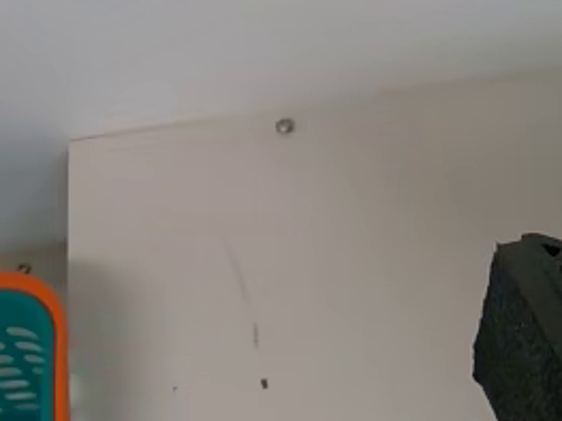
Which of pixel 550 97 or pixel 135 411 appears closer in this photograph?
pixel 135 411

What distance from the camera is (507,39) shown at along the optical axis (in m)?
0.630

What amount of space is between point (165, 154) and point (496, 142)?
0.249 m

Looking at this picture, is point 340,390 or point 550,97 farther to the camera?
point 550,97

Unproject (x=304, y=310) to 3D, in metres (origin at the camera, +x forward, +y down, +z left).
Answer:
(0.559, 0.067, -0.015)

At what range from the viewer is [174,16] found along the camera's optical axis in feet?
1.861

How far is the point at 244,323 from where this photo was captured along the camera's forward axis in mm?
557

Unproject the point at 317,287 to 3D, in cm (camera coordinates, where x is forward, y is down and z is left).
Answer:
(56.9, 5.2, -2.4)

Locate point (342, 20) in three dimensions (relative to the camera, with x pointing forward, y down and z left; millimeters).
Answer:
(593, -135, -44)

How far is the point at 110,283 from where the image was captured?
582mm

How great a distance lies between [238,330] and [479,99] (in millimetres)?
262

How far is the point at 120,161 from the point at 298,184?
0.139 meters

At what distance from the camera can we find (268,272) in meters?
0.578

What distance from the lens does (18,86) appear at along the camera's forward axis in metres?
0.600

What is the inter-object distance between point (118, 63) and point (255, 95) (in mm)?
109

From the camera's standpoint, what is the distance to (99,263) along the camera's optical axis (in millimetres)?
590

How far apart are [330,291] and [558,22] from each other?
0.265 m

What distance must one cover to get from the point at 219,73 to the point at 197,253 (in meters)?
0.136

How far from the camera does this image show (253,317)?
0.560 meters

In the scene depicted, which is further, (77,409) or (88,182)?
(88,182)

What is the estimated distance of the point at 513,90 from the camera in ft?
2.136
